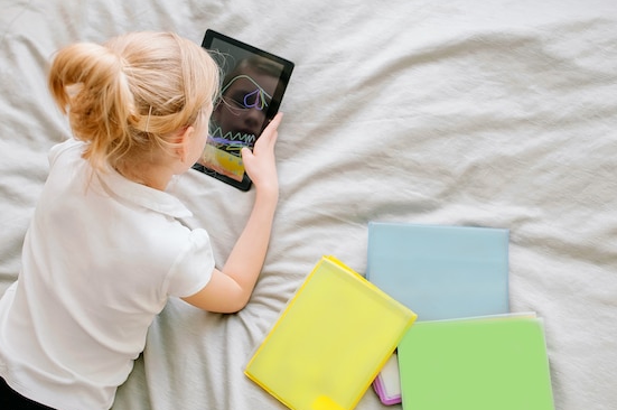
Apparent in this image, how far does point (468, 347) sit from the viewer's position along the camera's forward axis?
2.97 ft

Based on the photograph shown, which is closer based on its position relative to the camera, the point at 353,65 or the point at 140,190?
the point at 140,190

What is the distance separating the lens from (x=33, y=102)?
1.08 metres

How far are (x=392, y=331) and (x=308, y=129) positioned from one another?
0.33 metres

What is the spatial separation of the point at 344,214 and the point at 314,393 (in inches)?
10.2

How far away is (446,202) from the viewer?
978 millimetres

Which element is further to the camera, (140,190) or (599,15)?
(599,15)

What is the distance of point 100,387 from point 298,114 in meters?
0.49

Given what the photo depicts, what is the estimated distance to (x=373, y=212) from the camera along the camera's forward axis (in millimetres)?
986

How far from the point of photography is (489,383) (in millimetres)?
893

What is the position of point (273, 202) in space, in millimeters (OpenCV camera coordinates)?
(-51, -4, 994)

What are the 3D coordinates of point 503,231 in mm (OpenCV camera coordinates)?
(272, 37, 941)

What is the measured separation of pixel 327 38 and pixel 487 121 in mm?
281

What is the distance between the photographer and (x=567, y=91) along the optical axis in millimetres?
975

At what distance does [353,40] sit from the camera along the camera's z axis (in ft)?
3.45

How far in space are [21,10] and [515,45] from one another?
81 cm

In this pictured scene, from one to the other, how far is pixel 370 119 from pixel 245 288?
313 mm

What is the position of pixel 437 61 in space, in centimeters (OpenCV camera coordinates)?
(19, -22, 102)

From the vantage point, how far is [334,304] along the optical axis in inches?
36.7

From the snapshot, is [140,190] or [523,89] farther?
[523,89]

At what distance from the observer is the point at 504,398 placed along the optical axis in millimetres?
887
